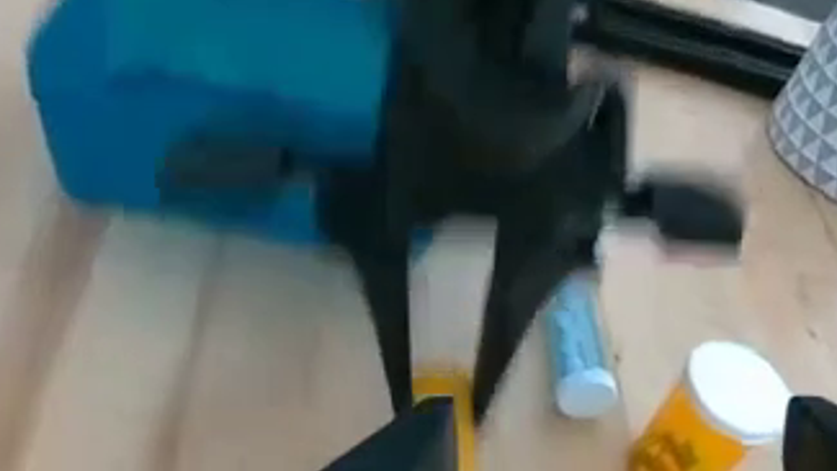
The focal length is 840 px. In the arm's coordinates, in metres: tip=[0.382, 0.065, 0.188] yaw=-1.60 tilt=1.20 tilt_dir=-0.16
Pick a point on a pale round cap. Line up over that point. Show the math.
Pale round cap: pixel (737, 387)
Where the gripper would land: below the picture
Error right in the picture: about 0.115 m
Error up in the picture: about 0.144 m
Picture right, in the arm's axes = (cos(yaw), sin(yaw)) = (cos(-1.60), sin(-1.60)) = (-0.029, -1.000)
Picture up, in the arm's axes = (-sin(yaw), cos(yaw)) = (1.000, -0.029)
Move = error right * picture right + error up * picture up = 0.115 * (-0.029, -1.000) + 0.144 * (1.000, -0.029) = (0.141, -0.119) m
New position = tip + move = (0.382, 0.065) + (0.141, -0.119) = (0.523, -0.054) m
Distance to move = sqrt(0.141^2 + (-0.119)^2) = 0.185 m
Lined up before the move (within 0.02 m)? 0.185 >= 0.02, so no
